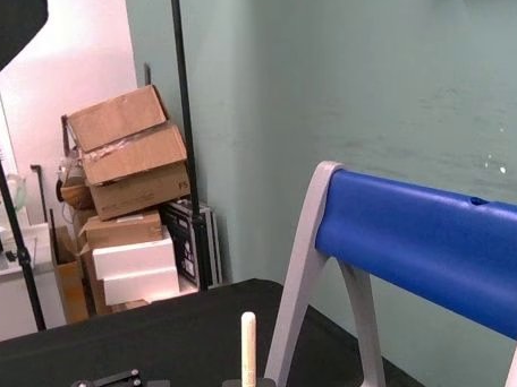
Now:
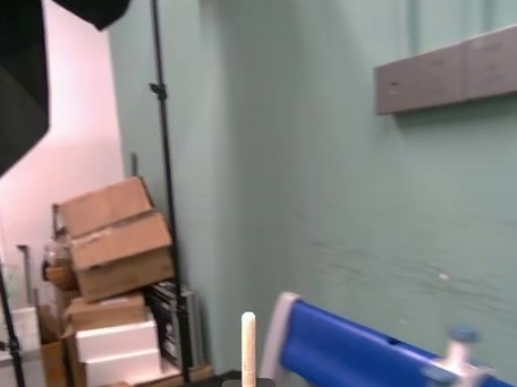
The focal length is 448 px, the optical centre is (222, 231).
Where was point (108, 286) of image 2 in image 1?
[123, 203]
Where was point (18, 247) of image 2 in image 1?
[32, 167]
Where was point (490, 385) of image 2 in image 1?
out of view
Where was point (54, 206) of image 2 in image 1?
[64, 118]
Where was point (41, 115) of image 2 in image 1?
[37, 1]
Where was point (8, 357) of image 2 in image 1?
[19, 268]
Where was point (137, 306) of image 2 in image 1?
[154, 223]
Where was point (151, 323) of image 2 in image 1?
[168, 240]
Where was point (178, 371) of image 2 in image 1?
[196, 289]
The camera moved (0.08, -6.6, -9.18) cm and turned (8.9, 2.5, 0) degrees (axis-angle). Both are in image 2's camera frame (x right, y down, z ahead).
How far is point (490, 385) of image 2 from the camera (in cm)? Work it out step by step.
In image 1: out of view, so can't triangulate
Depth ~ 28.8 cm
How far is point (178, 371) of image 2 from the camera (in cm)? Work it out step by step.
In image 1: (196, 289)
Lens distortion: small
With the camera's turn undone = (196, 289) rotated by (-8.9, -2.5, 0) degrees = (175, 362)
Shift in y = 362 - 371 = -9 px, too small to triangulate
Depth ~ 179.3 cm
